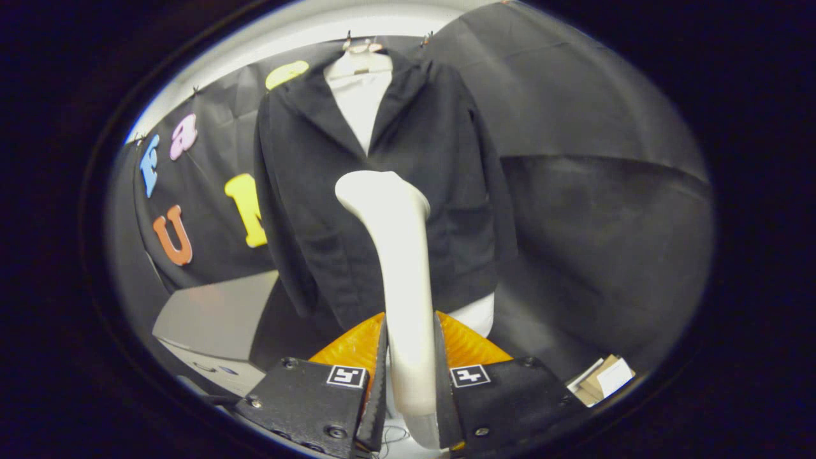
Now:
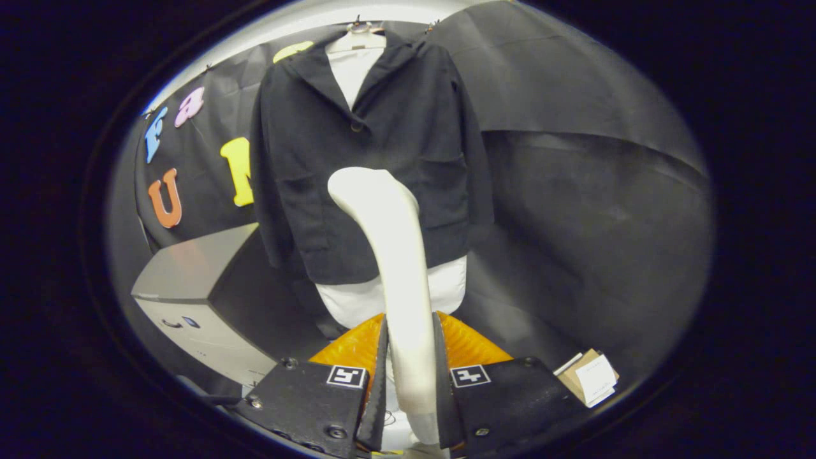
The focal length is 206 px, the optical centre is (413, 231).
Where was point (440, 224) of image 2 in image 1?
[470, 268]
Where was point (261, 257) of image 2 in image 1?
[288, 309]
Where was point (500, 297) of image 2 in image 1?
[524, 316]
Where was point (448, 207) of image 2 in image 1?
[477, 251]
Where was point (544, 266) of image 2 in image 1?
[565, 286]
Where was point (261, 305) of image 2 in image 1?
[295, 352]
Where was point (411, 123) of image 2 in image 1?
[433, 166]
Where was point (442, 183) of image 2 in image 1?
[470, 230]
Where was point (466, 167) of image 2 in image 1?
[492, 208]
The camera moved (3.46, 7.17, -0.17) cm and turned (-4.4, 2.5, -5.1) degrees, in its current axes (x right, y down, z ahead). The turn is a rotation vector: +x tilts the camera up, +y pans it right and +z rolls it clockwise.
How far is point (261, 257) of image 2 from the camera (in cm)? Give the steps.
Same point in image 1: (288, 309)
Lens distortion: too large to triangulate
Depth by eye ≈ 39.0 cm
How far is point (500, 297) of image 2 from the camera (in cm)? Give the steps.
Same point in image 1: (524, 316)
Lens distortion: too large to triangulate
Depth by eye ≈ 69.2 cm
